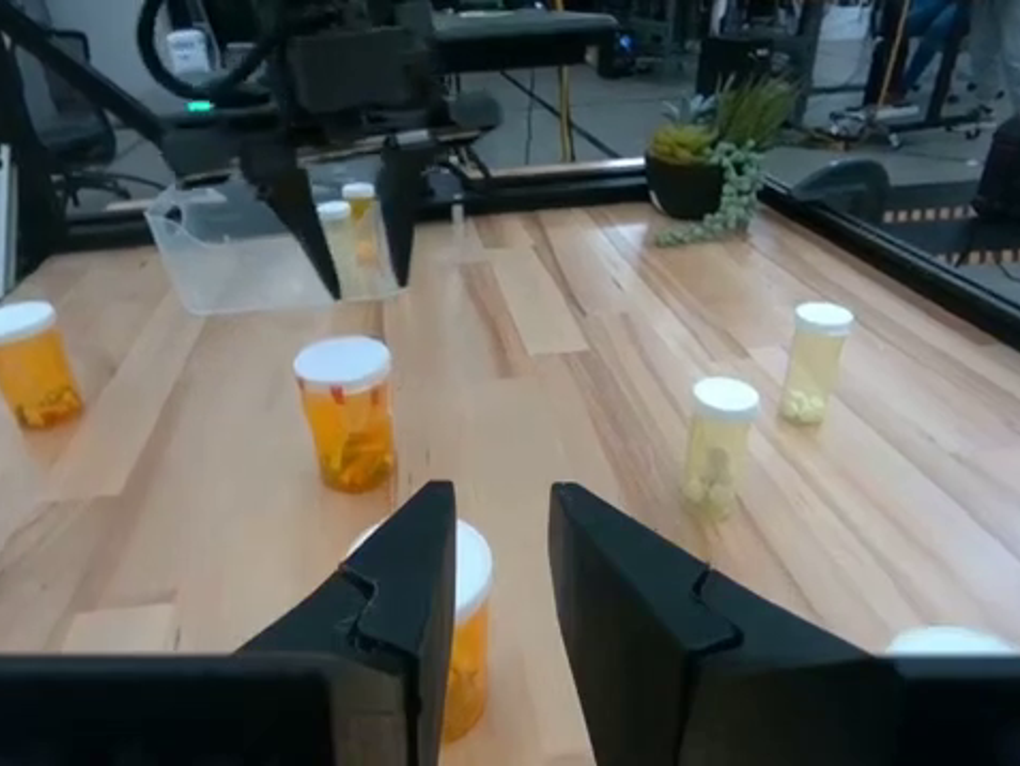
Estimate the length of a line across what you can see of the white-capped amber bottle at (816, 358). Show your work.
Actual span ≈ 6.6 cm
Opposite edges: (806, 422), (826, 302)
Span in pixels = √((826 − 806)² + (422 − 302)²) = 122 px
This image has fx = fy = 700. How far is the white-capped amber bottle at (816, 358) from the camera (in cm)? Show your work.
Distance = focal length × actual span ÷ span in pixels = 700 × 6.6 ÷ 122 = 37.9 cm
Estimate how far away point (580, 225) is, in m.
0.674
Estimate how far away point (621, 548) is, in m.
0.081
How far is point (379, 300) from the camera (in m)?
0.545
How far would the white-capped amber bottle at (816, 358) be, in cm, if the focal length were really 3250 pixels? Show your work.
Distance = focal length × actual span ÷ span in pixels = 3250 × 6.6 ÷ 122 = 175.8 cm
